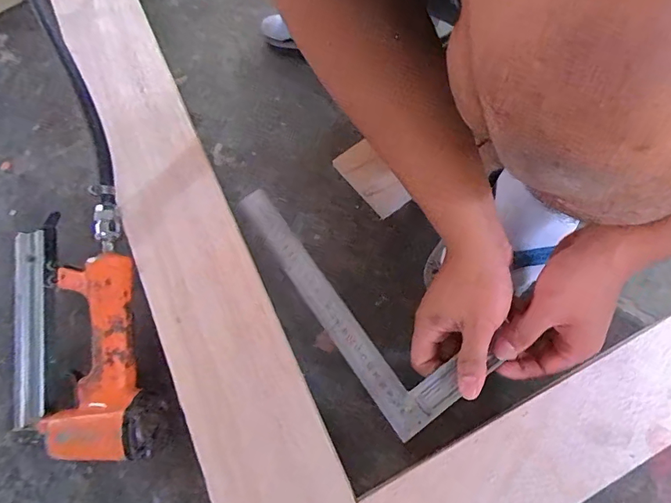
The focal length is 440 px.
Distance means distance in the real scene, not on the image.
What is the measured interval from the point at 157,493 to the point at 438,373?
304mm

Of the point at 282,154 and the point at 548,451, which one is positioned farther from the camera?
the point at 282,154

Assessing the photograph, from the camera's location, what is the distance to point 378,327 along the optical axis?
0.489 m

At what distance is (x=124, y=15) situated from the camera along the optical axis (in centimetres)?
58.8

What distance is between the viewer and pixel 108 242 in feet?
1.513

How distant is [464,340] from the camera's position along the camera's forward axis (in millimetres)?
361

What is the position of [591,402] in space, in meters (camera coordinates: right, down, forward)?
(0.214, 0.126, 0.343)

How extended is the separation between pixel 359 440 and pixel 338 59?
350mm

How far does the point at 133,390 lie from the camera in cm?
43.1

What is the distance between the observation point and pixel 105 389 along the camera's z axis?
0.432 metres

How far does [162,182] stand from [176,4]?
1.253 feet

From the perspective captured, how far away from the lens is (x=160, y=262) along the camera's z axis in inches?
17.27

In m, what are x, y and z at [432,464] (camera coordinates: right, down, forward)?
(0.079, 0.172, 0.346)

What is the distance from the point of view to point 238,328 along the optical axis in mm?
408

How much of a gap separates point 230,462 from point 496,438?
0.217 m

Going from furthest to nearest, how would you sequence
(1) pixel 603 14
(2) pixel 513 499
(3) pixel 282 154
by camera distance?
(3) pixel 282 154
(2) pixel 513 499
(1) pixel 603 14

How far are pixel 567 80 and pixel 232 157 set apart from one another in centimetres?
52.2

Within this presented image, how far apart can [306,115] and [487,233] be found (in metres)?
0.344

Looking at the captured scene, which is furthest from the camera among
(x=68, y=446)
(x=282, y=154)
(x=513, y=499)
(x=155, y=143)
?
(x=282, y=154)

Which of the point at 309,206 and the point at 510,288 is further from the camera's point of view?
the point at 309,206

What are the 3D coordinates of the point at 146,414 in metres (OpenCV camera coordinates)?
(-0.170, 0.149, 0.424)

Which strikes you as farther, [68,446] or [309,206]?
[309,206]

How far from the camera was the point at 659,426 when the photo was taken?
32.7cm
